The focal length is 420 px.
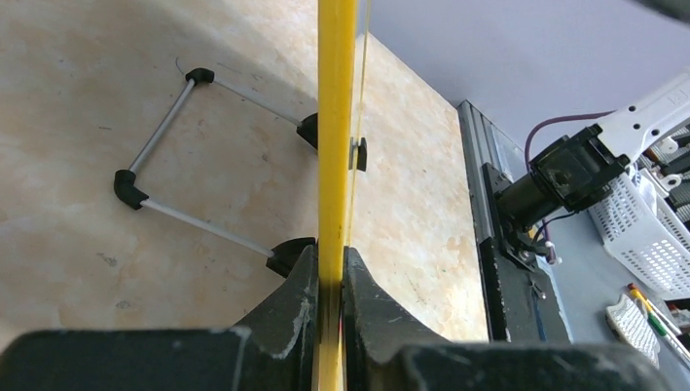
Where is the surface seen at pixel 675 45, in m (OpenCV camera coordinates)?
(0.556, -0.252, 0.722)

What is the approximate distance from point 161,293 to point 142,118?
0.127 metres

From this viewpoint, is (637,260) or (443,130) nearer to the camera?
(443,130)

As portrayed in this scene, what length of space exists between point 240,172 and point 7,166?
0.142 m

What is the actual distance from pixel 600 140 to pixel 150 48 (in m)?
0.493

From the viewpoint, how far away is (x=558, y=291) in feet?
1.854

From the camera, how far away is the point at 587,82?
30.71 inches

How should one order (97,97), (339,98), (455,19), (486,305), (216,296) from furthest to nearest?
(455,19)
(486,305)
(97,97)
(216,296)
(339,98)

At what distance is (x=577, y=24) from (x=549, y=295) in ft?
1.572

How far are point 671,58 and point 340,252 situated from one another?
877mm

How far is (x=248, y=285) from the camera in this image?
10.14 inches

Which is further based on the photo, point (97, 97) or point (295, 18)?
point (295, 18)

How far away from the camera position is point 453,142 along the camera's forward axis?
0.653 metres

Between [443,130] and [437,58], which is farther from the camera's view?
[437,58]

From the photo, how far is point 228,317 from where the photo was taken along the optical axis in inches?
3.27

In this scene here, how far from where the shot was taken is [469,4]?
2.388ft

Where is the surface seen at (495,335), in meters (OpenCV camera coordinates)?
(0.147, 0.138, 0.413)

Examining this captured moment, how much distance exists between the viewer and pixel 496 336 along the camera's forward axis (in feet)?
1.348

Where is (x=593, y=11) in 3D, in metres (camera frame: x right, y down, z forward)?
(0.410, -0.304, 0.708)

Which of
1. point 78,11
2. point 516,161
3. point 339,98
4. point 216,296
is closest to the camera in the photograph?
point 339,98

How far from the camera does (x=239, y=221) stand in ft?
0.925

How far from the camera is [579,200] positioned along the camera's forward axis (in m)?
0.514

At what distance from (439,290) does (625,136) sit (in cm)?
30.2
